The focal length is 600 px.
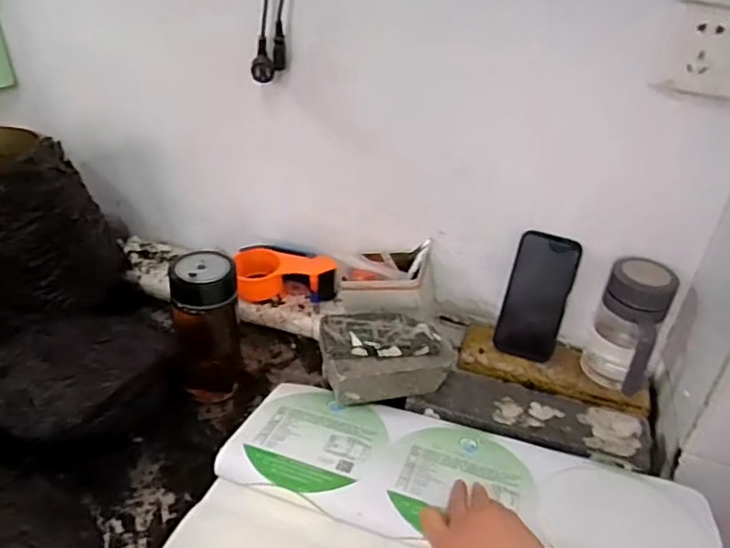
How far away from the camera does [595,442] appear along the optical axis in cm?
66.6

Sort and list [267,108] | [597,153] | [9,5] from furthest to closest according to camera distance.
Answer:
[9,5]
[267,108]
[597,153]

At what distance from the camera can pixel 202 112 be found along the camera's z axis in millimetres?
875

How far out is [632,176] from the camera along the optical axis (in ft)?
2.269

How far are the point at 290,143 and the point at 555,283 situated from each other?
40.9 cm

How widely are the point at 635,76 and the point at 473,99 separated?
199 millimetres

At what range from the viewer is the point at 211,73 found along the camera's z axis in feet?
2.746

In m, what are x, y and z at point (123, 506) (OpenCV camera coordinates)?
(-0.252, 0.242, 0.621)

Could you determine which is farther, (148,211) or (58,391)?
(148,211)

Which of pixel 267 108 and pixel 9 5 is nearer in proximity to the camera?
pixel 267 108

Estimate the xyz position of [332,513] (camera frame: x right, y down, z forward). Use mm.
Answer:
(-32, 235, 584)

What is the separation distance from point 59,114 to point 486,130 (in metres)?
0.694

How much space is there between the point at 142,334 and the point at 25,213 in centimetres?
20.2

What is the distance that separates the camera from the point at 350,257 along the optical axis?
803 millimetres

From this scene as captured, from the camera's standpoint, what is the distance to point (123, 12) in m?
0.852

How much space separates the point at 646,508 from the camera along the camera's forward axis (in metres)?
0.588

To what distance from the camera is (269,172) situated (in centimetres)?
86.4

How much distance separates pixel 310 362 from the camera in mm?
816

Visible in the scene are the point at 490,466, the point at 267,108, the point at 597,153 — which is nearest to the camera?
the point at 490,466

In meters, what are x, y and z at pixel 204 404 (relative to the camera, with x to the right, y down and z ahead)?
(-0.202, 0.164, 0.750)

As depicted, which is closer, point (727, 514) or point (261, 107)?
point (727, 514)

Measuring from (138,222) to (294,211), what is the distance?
31.9 centimetres

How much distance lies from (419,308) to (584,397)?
23.5 centimetres
